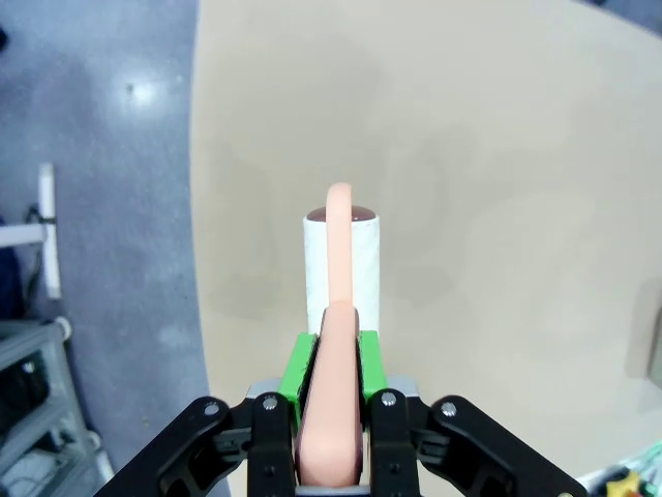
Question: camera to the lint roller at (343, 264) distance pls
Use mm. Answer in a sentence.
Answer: The lint roller at (343, 264) has a depth from the camera of 175 mm.

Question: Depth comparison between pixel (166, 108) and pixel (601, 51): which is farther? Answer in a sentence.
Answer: Measured from the camera, the farther of pixel (166, 108) and pixel (601, 51) is pixel (166, 108).

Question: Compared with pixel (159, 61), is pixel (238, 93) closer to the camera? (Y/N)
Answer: Y

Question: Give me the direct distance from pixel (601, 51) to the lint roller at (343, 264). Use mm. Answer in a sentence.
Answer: Between pixel (601, 51) and the lint roller at (343, 264), the distance is 406 mm.

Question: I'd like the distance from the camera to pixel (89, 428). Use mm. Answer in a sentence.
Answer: Looking through the camera, pixel (89, 428) is about 1221 mm away.

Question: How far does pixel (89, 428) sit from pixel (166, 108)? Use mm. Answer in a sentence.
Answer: Pixel (166, 108) and pixel (89, 428) are 1297 mm apart.

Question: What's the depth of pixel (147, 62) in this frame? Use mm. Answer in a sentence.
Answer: Relative to the camera, pixel (147, 62) sits at a depth of 1089 mm.

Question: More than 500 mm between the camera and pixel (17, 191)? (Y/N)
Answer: Y

